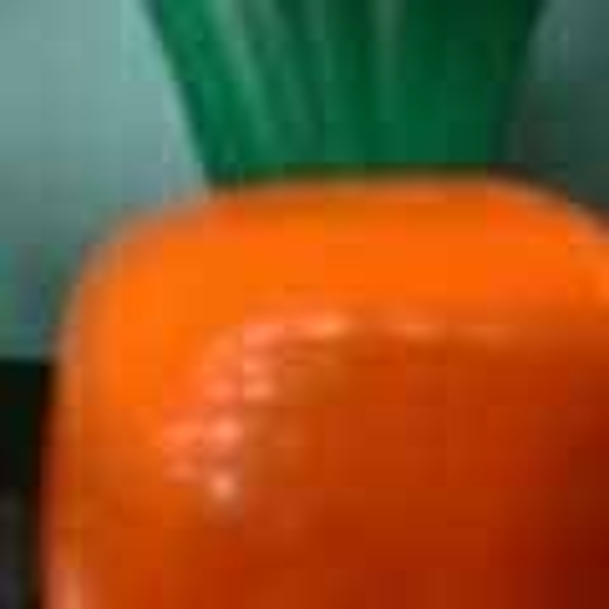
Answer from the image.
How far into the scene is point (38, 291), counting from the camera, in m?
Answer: It's about 0.161 meters away.
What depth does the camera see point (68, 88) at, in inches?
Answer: It's 6.2 inches away.
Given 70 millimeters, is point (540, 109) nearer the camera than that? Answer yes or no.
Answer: no
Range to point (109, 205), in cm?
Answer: I'd say 16.1 centimeters.
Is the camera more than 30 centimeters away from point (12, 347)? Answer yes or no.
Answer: no
